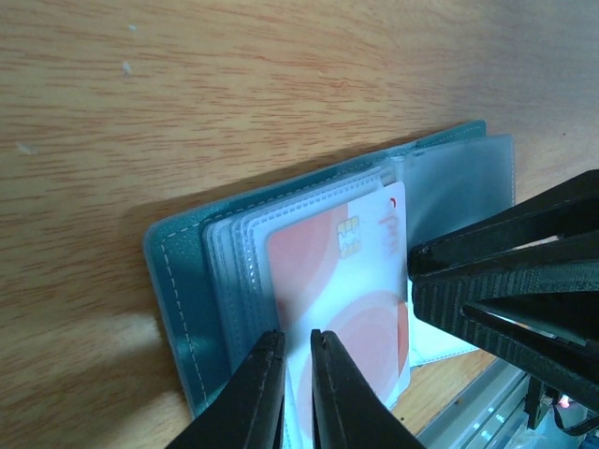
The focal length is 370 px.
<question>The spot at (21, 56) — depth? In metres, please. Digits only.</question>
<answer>0.060</answer>
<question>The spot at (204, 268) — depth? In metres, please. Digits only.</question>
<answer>0.085</answer>
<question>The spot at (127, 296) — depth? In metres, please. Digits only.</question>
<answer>0.080</answer>
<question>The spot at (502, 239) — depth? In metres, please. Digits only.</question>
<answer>0.133</answer>
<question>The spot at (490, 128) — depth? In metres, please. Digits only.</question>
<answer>0.178</answer>
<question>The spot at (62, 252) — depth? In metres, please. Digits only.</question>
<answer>0.070</answer>
